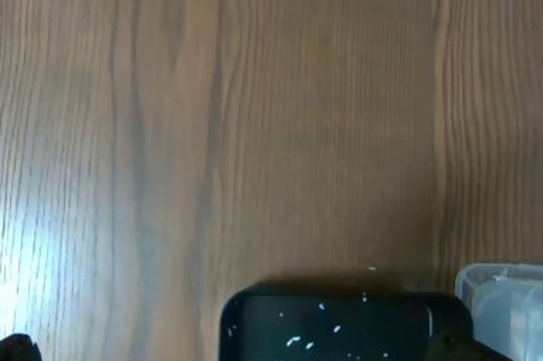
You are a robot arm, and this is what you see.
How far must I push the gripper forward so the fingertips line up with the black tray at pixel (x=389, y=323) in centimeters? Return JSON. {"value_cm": 21.7}
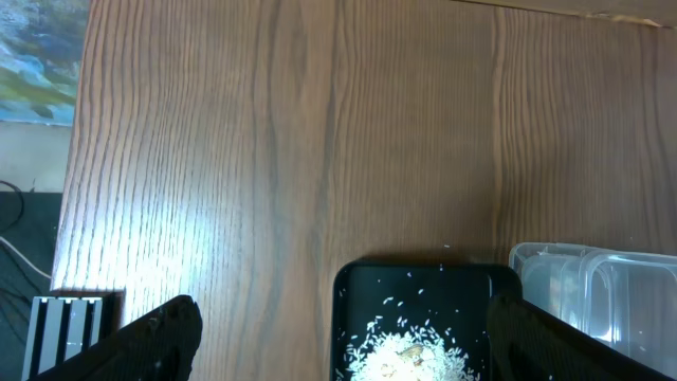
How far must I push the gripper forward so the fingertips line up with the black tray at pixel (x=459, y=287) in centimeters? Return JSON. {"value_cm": 21.7}
